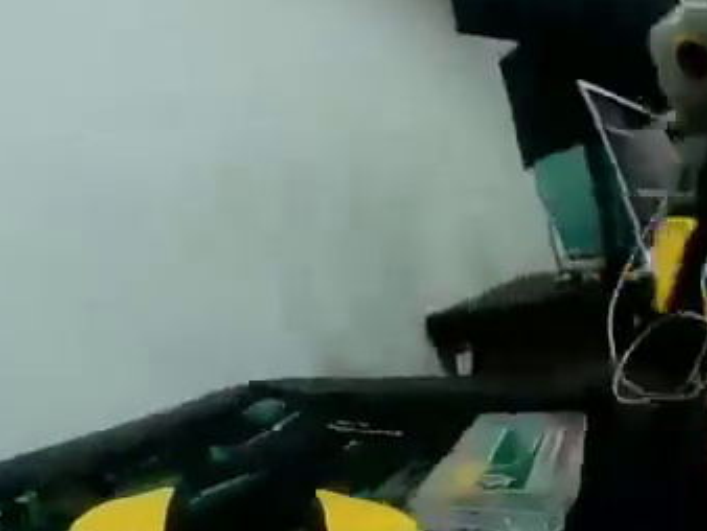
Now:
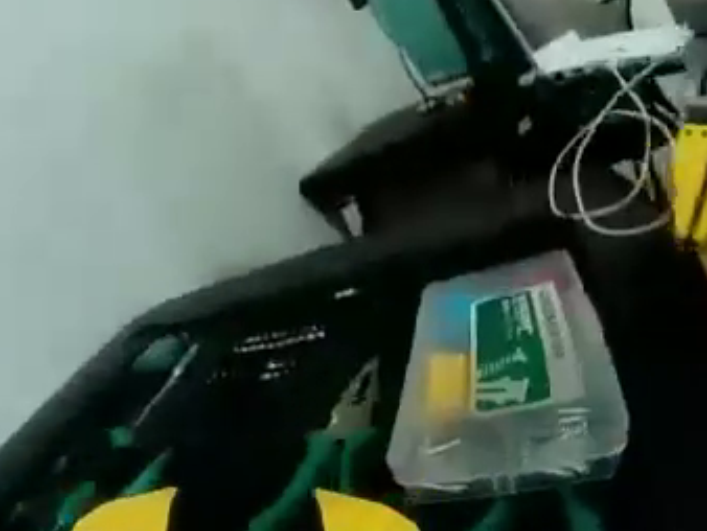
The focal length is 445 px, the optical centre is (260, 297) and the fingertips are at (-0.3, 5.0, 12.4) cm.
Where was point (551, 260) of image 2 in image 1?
[573, 416]
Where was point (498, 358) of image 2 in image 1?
[503, 462]
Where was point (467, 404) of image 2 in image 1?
[470, 488]
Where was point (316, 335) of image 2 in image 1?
[394, 433]
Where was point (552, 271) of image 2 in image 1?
[569, 422]
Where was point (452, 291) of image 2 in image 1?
[496, 420]
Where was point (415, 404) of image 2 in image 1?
[438, 478]
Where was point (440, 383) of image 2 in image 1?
[458, 473]
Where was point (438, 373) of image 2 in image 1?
[460, 468]
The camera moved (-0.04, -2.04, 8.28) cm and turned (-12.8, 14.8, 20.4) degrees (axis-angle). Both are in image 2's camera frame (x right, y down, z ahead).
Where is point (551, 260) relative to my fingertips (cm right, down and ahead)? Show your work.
In image 1: (573, 416)
Lens distortion: too large to triangulate
Depth ≈ 16.8 cm
Right of the camera ≈ 13.0 cm
Down from the camera ≈ -1.7 cm
Offset = (right, down, depth) - fingertips = (13.0, -1.7, 16.8) - (-0.3, 5.0, 12.4) = (13.3, -6.7, 4.4) cm
Would closing now pinch that exact spot? no
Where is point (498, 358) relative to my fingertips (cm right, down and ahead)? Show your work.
In image 1: (503, 462)
Lens distortion: too large to triangulate
Depth ≈ 13.8 cm
Right of the camera ≈ 8.3 cm
Down from the camera ≈ 2.1 cm
Offset = (right, down, depth) - fingertips = (8.3, 2.1, 13.8) - (-0.3, 5.0, 12.4) = (8.6, -2.9, 1.4) cm
Would closing now pinch that exact spot? no
